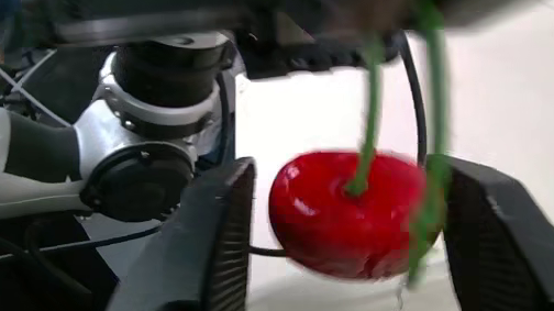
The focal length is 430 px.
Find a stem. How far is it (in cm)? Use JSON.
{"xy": [355, 187], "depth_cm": 8.0}
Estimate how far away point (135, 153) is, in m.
0.247
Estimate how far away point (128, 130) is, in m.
0.249
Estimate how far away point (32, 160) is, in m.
0.248
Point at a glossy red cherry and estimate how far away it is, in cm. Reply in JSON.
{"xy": [341, 234], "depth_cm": 8.0}
